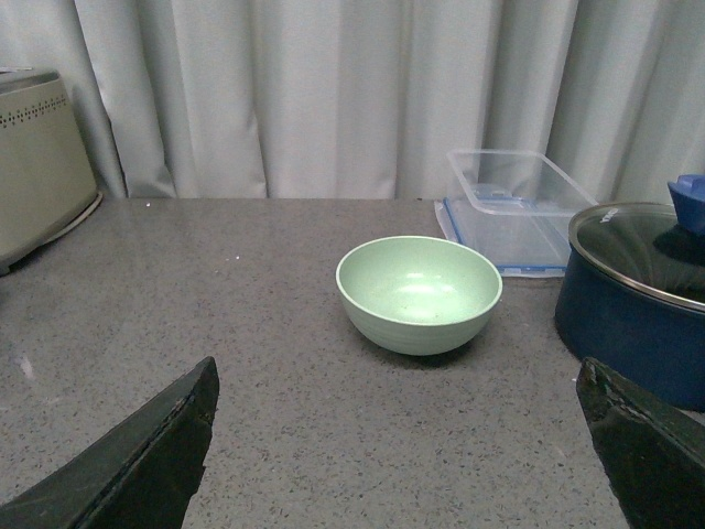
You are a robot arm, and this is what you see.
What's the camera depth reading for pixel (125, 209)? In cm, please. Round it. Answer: 64
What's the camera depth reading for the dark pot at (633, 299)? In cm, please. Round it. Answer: 30
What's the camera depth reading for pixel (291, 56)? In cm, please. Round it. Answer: 56
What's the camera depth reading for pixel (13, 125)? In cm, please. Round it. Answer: 48
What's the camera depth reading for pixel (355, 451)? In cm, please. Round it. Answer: 29
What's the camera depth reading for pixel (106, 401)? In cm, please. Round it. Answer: 33
